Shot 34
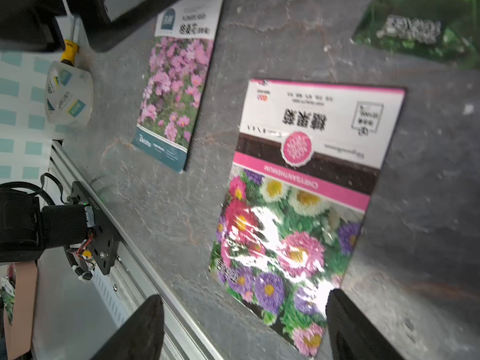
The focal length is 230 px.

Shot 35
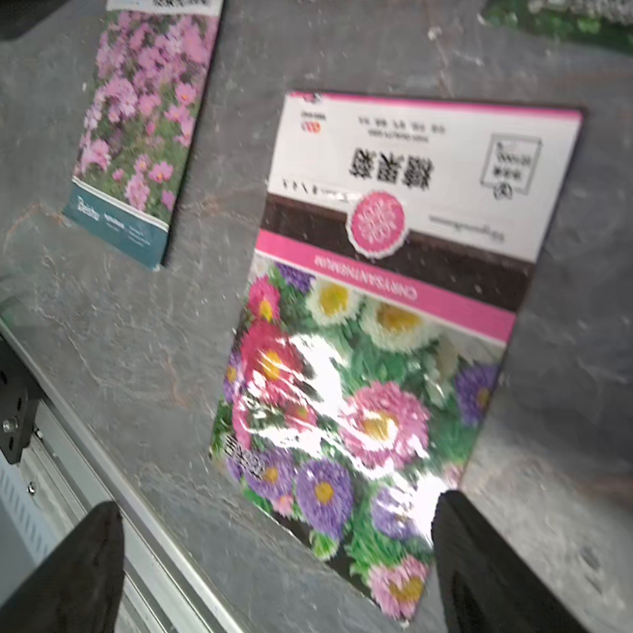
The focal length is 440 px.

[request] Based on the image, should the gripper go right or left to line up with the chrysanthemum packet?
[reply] right
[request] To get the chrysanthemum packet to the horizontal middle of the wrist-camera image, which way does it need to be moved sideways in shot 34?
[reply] left
